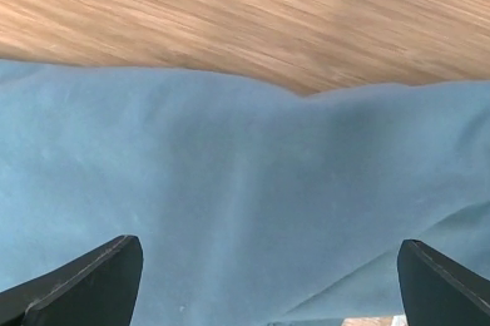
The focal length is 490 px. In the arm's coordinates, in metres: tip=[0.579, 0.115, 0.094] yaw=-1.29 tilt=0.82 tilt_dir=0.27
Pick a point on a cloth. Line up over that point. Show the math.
Cloth: pixel (271, 203)
Where the gripper would land: (266, 229)
Error right in the picture ≈ 0.002 m
Error up in the picture ≈ 0.010 m
Picture right, in the arm's axes = (cos(yaw), sin(yaw)) = (cos(-1.29), sin(-1.29)) = (0.277, -0.961)
Picture up, in the arm's axes = (-sin(yaw), cos(yaw)) = (0.961, 0.277)
Move = error right * picture right + error up * picture up = 0.002 * (0.277, -0.961) + 0.010 * (0.961, 0.277) = (0.010, 0.001) m
Target = tip + move = (0.579, 0.115) + (0.010, 0.001) = (0.589, 0.116) m
Length of the move = sqrt(0.010^2 + 0.001^2) = 0.010 m
Lined up before the move (within 0.02 m)? 0.010 < 0.02, so yes
